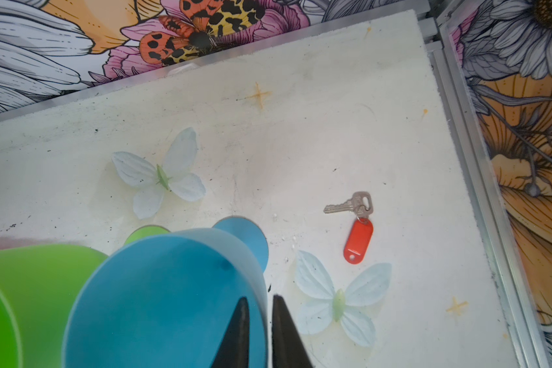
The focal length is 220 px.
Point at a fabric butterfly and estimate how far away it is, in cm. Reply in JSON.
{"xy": [221, 15], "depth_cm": 24.3}
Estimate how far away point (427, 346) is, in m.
0.231
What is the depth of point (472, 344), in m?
0.229
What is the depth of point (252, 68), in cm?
26.3
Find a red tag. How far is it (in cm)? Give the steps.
Pixel: (361, 233)
Endpoints: (350, 262), (366, 218)
Apparent size = sqrt((366 - 350)^2 + (262 - 218)^2) = 47 px
Actual size ≈ 4.9 cm
Distance = focal length * actual size / apparent size = 220 * 4.9 / 47 = 22.9 cm
